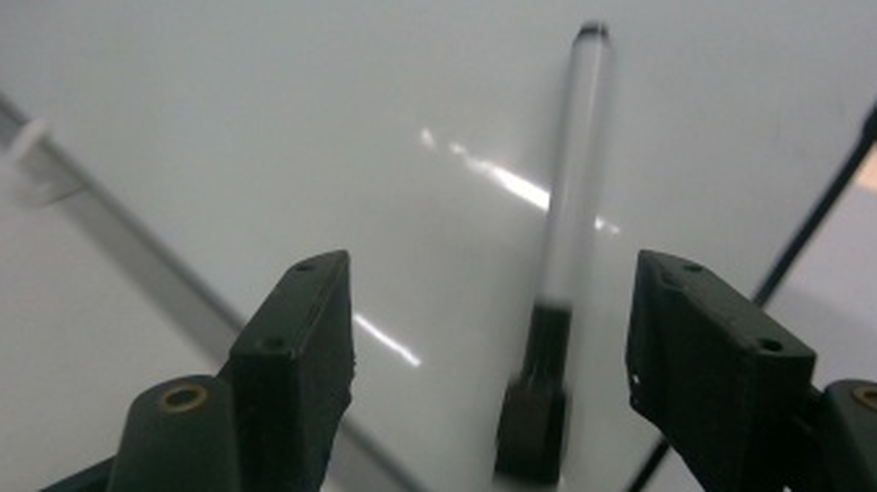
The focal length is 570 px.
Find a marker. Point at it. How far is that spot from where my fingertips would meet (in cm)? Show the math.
Where the fingertips would meet: at (486, 295), depth ≈ 11.2 cm
Marker: at (568, 225), depth ≈ 15.2 cm
Ahead = object depth − fingertip depth = 15.2 − 11.2 = 4.0 cm
Right of the fingertips ≈ 2.5 cm
Down from the fingertips ≈ -1.6 cm
Distance = √(ahead² + right² + down²) = √(4.0² + 2.5² + (-1.6)²) = 5.0 cm
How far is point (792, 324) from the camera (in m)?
0.245
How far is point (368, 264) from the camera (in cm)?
17.5
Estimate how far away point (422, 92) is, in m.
0.178
